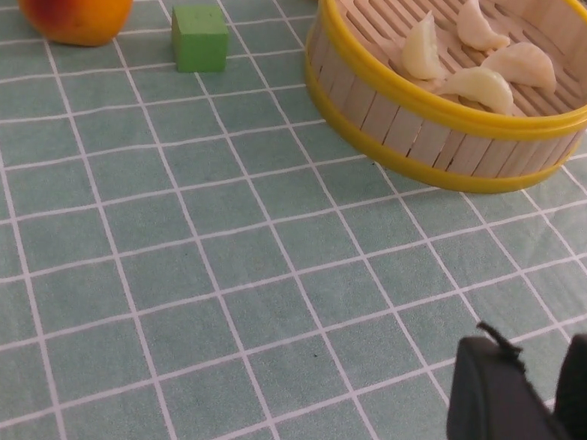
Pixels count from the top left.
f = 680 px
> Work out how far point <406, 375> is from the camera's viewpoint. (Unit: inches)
~14.6 inches
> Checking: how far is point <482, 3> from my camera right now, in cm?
~55.5 centimeters
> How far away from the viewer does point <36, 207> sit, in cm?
~38.5 centimeters
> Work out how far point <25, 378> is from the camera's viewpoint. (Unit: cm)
~32.2 centimeters
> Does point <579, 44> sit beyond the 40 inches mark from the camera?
no
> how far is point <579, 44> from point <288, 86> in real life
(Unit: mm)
~222 millimeters
